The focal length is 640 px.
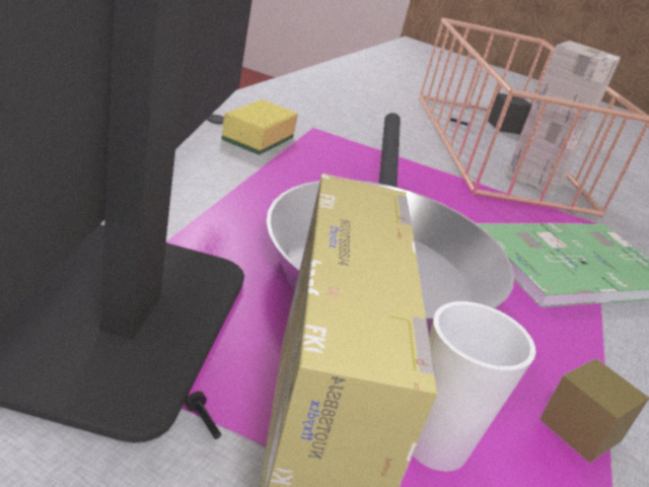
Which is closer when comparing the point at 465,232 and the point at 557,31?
the point at 465,232

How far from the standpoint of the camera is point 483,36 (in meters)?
1.55

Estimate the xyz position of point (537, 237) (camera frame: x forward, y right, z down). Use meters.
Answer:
(0.753, 0.250, -0.007)

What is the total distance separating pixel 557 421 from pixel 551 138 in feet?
1.65

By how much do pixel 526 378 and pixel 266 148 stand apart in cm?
44.7

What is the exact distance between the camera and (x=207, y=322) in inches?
19.93

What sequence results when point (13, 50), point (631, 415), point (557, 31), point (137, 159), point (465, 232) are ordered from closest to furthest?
point (13, 50), point (137, 159), point (631, 415), point (465, 232), point (557, 31)

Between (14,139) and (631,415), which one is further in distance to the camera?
(631,415)

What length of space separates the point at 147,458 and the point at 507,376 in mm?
228

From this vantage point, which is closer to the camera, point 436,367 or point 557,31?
point 436,367

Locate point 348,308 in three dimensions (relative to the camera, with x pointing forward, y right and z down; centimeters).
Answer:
(31.4, 1.2, 3.2)

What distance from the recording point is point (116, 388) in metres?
0.43

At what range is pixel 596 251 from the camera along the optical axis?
0.76 m

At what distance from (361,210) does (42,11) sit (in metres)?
0.21

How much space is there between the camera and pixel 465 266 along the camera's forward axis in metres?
0.67

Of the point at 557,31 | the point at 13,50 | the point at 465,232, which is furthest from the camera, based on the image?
the point at 557,31

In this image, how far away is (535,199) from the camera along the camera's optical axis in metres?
0.90

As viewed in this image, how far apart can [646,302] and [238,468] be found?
51.5 cm

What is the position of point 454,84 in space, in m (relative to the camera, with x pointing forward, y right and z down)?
(1.334, 0.271, -0.330)

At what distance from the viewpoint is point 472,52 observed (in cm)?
93.6

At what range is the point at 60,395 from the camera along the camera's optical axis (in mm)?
414

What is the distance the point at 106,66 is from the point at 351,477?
0.26 metres

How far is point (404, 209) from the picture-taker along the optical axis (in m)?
0.42
